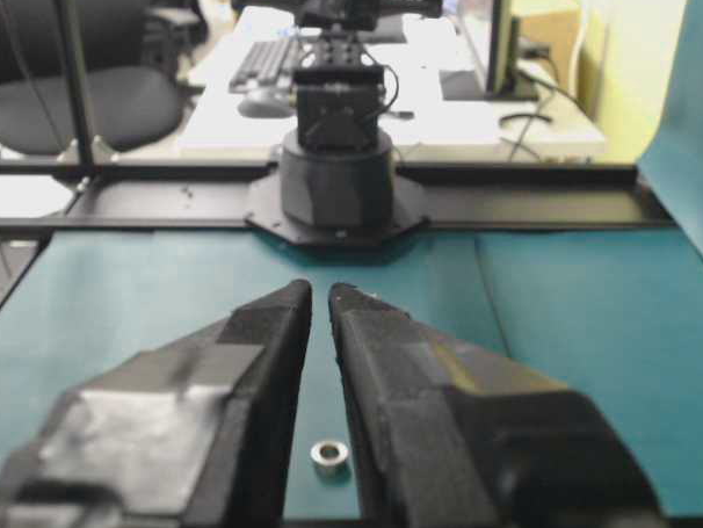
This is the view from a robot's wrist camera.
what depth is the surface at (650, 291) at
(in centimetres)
67.8 cm

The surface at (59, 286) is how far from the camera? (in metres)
0.698 m

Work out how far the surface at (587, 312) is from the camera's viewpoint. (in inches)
25.6 in

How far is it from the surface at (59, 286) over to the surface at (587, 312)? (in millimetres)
478 mm

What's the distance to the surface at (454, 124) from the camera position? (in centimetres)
106.8 cm

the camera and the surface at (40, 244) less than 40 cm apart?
No

